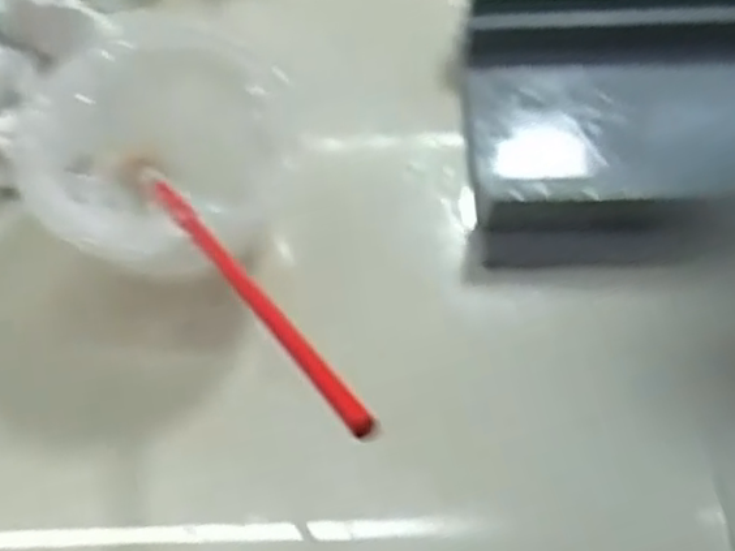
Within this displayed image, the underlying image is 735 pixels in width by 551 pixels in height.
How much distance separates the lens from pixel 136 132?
406 mm

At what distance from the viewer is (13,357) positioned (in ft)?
1.20

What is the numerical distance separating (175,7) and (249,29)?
0.135 ft

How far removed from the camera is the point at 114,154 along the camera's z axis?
40.0 cm

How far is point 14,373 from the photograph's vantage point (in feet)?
1.19

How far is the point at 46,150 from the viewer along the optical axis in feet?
1.16

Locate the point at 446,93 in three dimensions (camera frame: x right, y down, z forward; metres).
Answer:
(0.039, -0.091, 0.452)

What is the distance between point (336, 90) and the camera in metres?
0.46

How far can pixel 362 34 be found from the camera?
1.555ft

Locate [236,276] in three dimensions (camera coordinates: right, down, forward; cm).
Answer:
(-4.3, 0.0, 28.6)

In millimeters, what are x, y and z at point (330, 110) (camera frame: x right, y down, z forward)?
(-19, -83, 449)

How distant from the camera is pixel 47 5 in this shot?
0.40m

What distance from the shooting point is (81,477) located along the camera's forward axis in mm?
357

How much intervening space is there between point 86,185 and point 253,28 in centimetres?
14.1
